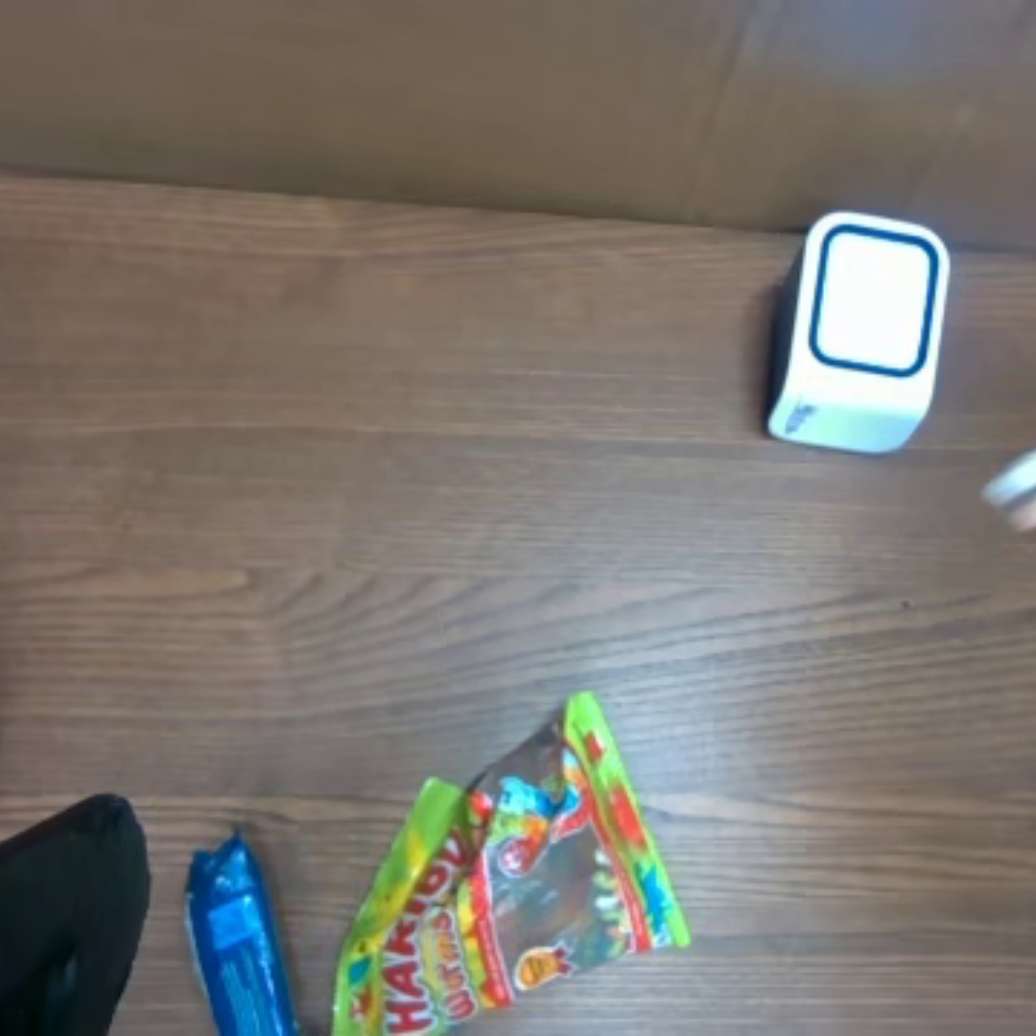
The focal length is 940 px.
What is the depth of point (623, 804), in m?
0.475
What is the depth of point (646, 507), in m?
0.571
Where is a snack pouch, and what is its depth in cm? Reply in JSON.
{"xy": [522, 890], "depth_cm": 44.5}
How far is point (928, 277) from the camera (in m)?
0.555
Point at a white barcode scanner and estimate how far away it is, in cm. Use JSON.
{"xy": [856, 358], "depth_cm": 54.9}
